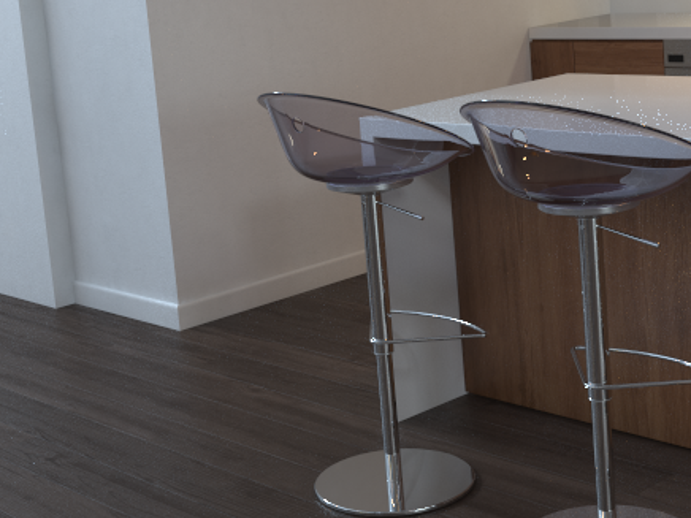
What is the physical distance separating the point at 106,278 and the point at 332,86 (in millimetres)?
1134

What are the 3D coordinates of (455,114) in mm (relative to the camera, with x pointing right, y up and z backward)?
(290, 381, -3688)

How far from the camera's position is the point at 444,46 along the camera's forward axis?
5.82 meters

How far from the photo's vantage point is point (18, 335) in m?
5.18

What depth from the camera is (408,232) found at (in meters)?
3.90

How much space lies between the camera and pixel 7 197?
18.4 ft

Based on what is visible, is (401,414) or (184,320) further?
(184,320)

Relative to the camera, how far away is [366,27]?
18.1 ft

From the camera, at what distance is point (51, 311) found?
5.47 metres

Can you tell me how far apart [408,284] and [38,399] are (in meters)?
1.29

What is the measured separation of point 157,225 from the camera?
16.5ft

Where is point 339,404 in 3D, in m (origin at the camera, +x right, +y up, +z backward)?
(-0.02, -0.42, -4.15)

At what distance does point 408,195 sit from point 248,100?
1.43m

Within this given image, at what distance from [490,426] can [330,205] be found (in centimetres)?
181

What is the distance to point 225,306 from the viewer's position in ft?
17.0

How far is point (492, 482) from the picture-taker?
138 inches

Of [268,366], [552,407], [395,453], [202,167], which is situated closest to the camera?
[395,453]

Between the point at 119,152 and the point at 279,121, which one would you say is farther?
the point at 119,152

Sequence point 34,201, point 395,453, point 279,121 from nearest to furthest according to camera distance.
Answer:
point 279,121, point 395,453, point 34,201

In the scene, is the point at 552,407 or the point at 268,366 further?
the point at 268,366

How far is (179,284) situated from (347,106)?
82.0 inches

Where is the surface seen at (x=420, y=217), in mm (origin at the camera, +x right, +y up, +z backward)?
(174, 96, -3256)

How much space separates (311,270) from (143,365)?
3.20ft
